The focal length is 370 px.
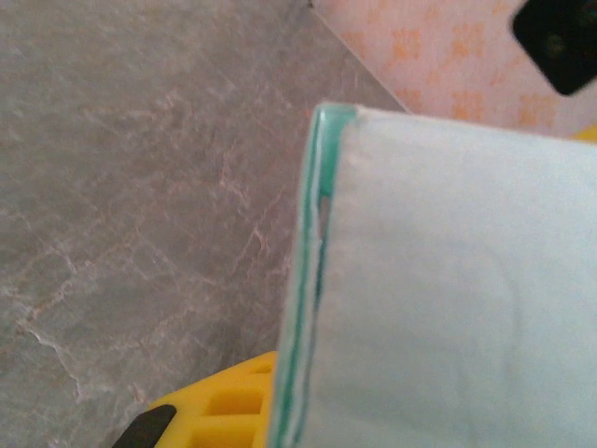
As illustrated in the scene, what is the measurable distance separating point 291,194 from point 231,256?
8.5cm

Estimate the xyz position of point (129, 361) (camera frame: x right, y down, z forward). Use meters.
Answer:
(-0.079, 0.066, 0.175)

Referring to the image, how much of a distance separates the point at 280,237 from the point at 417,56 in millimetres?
464

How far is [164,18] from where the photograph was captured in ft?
1.12

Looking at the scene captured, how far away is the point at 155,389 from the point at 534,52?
0.23 m

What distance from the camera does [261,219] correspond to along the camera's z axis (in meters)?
0.27

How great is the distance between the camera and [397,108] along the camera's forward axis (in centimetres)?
51.3

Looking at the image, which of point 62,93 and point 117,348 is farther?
point 62,93

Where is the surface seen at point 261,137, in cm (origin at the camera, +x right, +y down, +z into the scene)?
(-2.8, -7.6, 31.9)

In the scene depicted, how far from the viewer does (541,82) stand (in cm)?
49.9

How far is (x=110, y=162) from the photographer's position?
0.749 ft

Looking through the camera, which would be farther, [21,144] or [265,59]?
[265,59]

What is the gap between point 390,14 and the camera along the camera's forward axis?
0.58m

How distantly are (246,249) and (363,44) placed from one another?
51.8cm

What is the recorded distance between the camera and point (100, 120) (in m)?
0.24

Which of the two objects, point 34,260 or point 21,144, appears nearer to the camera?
point 34,260

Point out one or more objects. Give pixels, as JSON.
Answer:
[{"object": "paper box", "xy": [448, 289]}]

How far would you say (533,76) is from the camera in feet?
1.65
